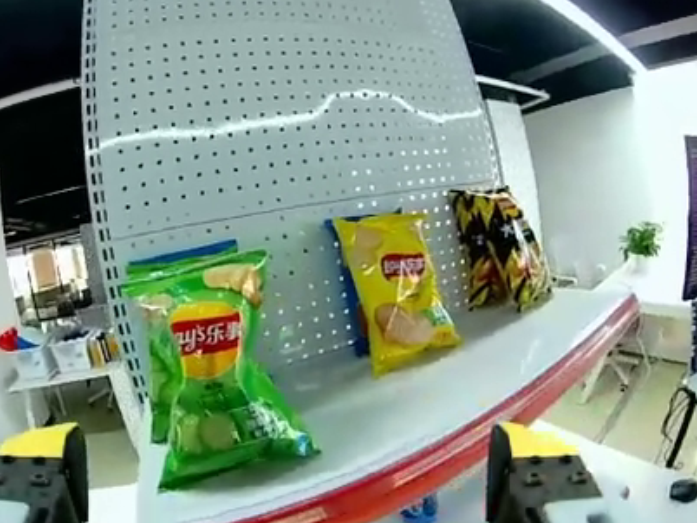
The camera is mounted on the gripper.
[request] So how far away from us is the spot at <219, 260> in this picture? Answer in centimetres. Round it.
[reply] It's 32 centimetres away.
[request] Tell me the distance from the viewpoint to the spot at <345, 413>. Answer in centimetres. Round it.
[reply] Depth: 33 centimetres.
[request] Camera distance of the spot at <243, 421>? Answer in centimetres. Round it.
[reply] 23 centimetres, roughly.
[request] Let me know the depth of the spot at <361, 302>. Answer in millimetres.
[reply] It's about 448 millimetres away.
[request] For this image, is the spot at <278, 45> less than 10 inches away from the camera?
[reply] No
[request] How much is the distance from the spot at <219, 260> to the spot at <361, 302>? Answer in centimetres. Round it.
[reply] Best guess: 19 centimetres.
